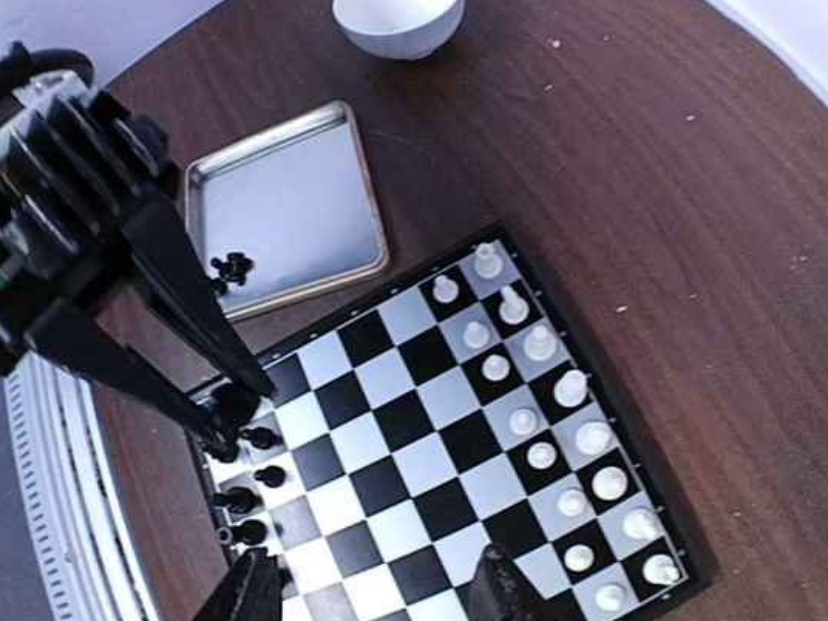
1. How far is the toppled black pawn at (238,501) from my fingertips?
26.6 cm
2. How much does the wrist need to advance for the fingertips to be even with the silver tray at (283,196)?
37.4 cm
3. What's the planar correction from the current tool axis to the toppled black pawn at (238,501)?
8.7 cm left; 17.5 cm down
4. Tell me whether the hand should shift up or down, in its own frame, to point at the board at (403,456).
down
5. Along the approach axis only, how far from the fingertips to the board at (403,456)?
18.7 cm
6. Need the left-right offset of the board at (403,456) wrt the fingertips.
2.2 cm right
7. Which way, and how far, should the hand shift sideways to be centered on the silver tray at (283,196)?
7.3 cm left
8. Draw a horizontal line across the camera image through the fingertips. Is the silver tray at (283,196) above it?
yes
